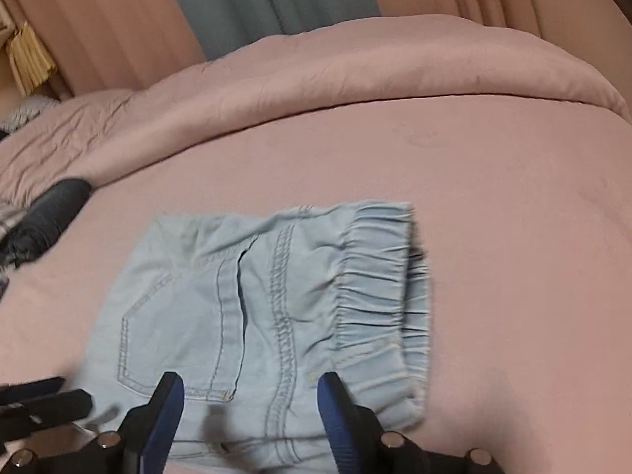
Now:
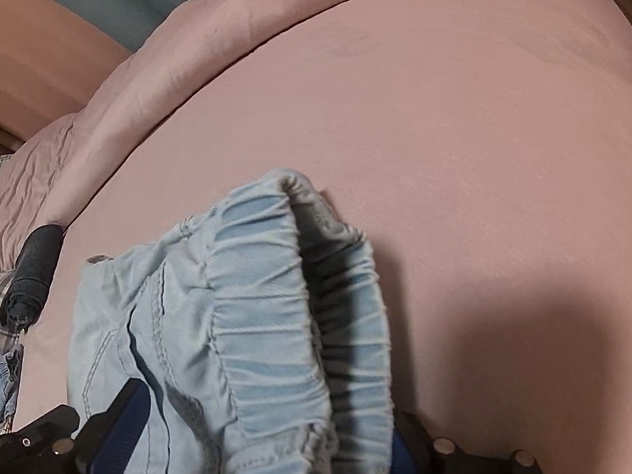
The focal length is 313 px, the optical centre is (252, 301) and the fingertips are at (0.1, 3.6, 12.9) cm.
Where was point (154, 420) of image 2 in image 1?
[233, 340]
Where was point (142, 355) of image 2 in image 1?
[243, 286]
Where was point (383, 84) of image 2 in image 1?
[443, 177]
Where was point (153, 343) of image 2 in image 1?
[270, 276]
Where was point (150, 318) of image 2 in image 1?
[271, 258]
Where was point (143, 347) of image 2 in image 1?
[249, 280]
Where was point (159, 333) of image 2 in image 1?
[280, 269]
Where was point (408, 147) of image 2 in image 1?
[455, 224]
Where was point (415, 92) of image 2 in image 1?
[465, 190]
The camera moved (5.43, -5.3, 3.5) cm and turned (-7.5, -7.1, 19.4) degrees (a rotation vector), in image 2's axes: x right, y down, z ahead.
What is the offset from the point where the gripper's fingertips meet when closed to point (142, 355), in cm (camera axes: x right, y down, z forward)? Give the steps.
Match in image 1: (243, 286)
Lens distortion: small
Corrected for the turn = (243, 286) rotated by (7.5, 7.1, -19.4) degrees = (270, 242)
Shift in x = 270 − 142 = 128 px
Pixels from centre = 270 − 252 = 18 px
Depth = (focal length × move right − pixels from centre × move ahead) ÷ shift = (313 × 5.43 − 18 × 3.5) ÷ 128 = (1699.59 − 63) ÷ 128 = 1636.59 ÷ 128 = 12.8 cm
Right of the camera ≈ -4.7 cm
Down from the camera ≈ 2.3 cm
From the fingertips = (right, down, depth) − fingertips = (-4.7, 2.3, 12.8) − (0.1, 3.6, 12.9) = (-4.8, -1.3, -0.1) cm
Is that point where the fingertips would close? maybe
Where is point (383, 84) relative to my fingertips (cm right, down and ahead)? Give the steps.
Match in image 1: (443, 177)
Lens distortion: too large to triangulate
Estimated depth ≈ 13.7 cm
Right of the camera ≈ 7.6 cm
Down from the camera ≈ -12.6 cm
From the fingertips = (right, down, depth) − fingertips = (7.6, -12.6, 13.7) − (0.1, 3.6, 12.9) = (7.5, -16.2, 0.8) cm
Is that point where the fingertips would close? no
